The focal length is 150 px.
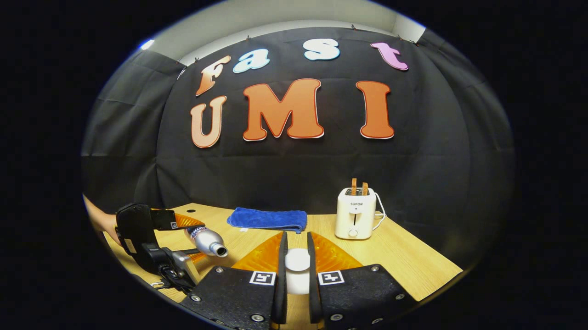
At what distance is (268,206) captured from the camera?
0.632m

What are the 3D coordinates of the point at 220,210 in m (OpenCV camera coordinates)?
(-0.384, 0.243, 0.650)

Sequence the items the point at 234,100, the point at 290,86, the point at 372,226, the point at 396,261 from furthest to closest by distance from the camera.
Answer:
the point at 234,100
the point at 290,86
the point at 372,226
the point at 396,261

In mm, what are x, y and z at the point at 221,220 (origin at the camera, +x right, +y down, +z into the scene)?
(-318, 254, 536)

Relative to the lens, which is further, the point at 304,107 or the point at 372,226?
the point at 304,107

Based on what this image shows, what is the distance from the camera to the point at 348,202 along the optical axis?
38.0 cm

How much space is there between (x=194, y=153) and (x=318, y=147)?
0.656 m

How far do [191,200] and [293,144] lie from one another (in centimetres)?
72.4

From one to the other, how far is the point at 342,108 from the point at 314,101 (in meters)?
0.120

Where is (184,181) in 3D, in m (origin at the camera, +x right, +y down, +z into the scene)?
(-0.664, 0.084, 0.692)

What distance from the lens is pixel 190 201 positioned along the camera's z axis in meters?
0.713

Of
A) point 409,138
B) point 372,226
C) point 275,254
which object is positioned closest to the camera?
point 275,254

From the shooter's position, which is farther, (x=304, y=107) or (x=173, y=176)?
(x=173, y=176)

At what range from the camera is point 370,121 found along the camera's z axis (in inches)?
19.49

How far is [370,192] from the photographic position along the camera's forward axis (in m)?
0.431

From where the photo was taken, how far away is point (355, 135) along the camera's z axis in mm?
522

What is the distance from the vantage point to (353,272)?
6.1cm

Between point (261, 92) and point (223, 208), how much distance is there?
687mm

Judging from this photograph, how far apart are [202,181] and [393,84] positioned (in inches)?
43.66

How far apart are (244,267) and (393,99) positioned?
2.392ft

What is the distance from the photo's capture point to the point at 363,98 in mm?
488

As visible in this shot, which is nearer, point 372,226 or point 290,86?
point 372,226

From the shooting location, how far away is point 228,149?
2.050 ft
